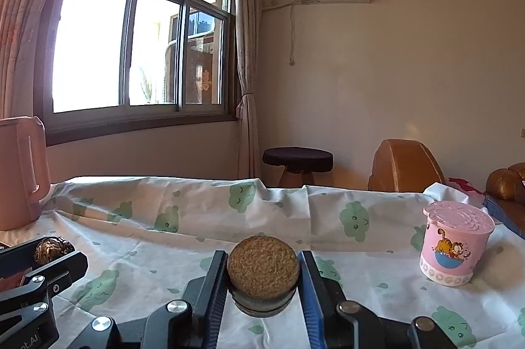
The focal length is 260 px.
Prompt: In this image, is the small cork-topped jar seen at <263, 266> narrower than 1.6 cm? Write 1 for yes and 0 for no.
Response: 0

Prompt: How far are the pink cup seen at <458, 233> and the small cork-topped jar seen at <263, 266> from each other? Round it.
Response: Estimated: 25 cm.

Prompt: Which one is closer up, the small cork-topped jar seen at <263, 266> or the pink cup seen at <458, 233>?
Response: The nearer one is the small cork-topped jar.

